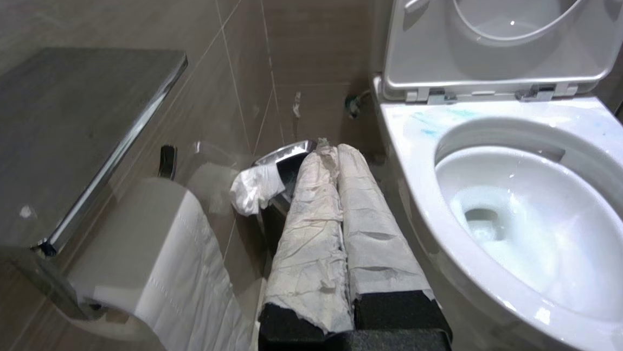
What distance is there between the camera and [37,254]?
127mm

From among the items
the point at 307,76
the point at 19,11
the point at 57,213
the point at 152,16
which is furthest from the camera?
the point at 307,76

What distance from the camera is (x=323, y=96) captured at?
1.10 m

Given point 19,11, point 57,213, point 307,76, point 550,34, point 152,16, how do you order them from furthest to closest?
point 307,76 → point 550,34 → point 152,16 → point 19,11 → point 57,213

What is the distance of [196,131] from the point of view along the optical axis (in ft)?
1.64

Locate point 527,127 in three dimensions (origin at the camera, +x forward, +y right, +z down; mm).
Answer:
(643, 389, -86)

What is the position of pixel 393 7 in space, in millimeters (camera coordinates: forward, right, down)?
(601, 139, -284)

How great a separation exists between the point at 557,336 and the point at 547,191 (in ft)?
1.21

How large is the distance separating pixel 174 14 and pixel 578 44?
64.5 cm

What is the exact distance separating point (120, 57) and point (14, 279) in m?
0.16

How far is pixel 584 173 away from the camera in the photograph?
1.988 ft

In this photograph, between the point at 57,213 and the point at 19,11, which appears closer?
the point at 57,213

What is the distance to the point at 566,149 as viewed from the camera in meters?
0.62

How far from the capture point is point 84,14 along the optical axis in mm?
274

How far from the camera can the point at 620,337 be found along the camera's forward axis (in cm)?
34.4

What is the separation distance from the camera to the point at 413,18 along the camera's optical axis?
1.956 feet

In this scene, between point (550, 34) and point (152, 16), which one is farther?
point (550, 34)

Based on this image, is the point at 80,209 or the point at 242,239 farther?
the point at 242,239

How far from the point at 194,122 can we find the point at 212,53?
138 millimetres

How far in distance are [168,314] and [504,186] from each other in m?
0.67

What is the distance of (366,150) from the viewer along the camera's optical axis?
122.3 centimetres

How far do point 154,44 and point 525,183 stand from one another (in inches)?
26.34

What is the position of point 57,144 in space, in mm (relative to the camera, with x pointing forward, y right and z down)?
(166, -124, -15)
